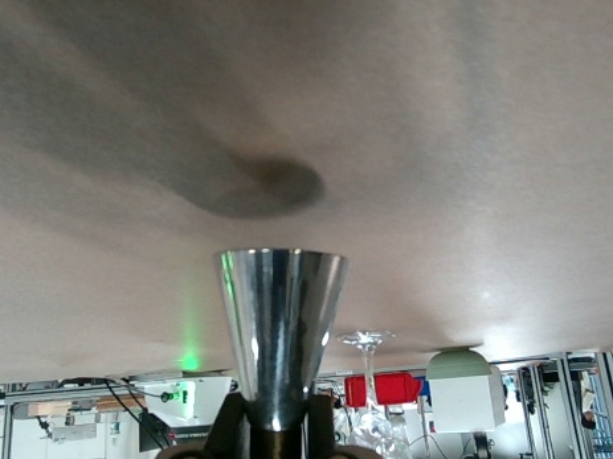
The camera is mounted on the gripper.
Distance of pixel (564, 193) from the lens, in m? Seen from the camera, pixel (564, 193) lies at a depth of 0.170m.
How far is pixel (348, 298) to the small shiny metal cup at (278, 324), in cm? In the real scene, pixel (348, 298) and the small shiny metal cup at (278, 324) are separated by 20.8cm, point to point.
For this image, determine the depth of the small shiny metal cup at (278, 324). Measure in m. Seen from the camera, the small shiny metal cup at (278, 324) lies at a depth of 0.130m.
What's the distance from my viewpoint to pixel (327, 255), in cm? Seen from the camera, pixel (327, 255) lies at a depth of 13.2cm.
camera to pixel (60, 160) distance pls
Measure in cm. The camera sees pixel (60, 160) at a depth of 12.2cm.
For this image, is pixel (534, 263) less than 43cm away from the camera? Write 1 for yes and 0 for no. 1
